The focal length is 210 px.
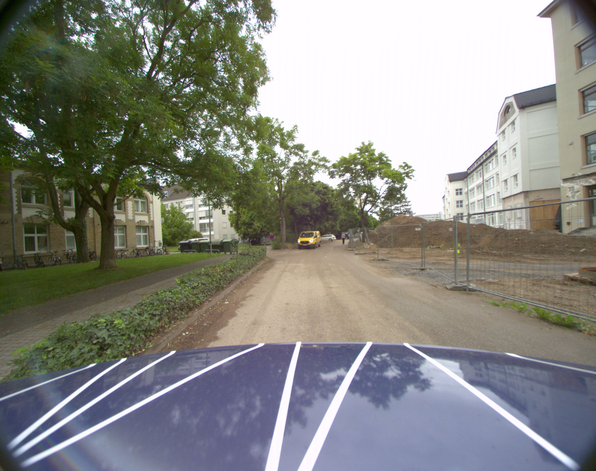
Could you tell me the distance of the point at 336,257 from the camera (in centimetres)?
1544

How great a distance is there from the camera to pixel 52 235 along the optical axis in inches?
647

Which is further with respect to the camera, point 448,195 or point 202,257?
point 448,195

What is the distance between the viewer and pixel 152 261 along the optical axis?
47.7ft

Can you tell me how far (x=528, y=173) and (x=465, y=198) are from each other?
148 feet

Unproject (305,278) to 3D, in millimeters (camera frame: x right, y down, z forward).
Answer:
(252, 1602, 8265)

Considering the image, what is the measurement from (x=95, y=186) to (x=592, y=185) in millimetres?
30758

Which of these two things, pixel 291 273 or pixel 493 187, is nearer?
pixel 291 273

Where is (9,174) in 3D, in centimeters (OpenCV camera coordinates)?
(-2029, -440, 1464)

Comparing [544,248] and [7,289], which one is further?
[544,248]

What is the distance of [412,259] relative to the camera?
41.0 feet

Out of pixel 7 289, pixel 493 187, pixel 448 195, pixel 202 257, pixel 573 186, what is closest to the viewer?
pixel 7 289

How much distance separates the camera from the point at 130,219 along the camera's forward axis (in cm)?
2117

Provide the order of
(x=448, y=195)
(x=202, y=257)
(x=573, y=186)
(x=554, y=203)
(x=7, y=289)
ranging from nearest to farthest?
(x=7, y=289) < (x=202, y=257) < (x=573, y=186) < (x=554, y=203) < (x=448, y=195)

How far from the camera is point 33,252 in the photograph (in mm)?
15709

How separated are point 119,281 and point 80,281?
1605 mm

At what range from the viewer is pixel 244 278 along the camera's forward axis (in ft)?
26.2

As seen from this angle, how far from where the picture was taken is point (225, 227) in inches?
2049

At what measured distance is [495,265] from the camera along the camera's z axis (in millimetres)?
9832

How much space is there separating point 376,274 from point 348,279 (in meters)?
1.67

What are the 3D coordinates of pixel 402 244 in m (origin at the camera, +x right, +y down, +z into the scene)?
(9.71, 0.60, 19.66)

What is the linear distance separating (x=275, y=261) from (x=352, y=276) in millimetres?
6639

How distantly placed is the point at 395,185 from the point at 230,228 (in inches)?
1702
